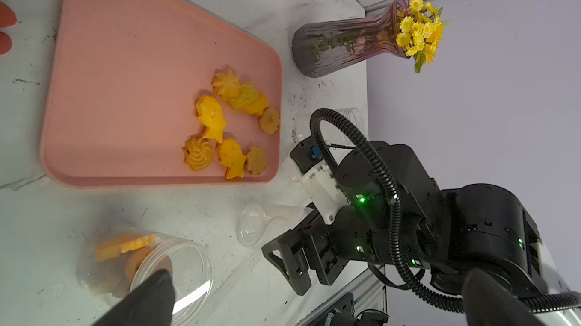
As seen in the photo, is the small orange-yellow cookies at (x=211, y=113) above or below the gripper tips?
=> above
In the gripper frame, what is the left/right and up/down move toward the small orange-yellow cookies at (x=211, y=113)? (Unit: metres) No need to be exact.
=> 0.15 m left, then 0.08 m down
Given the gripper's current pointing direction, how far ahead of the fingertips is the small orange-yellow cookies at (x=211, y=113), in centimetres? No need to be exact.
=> 29 cm
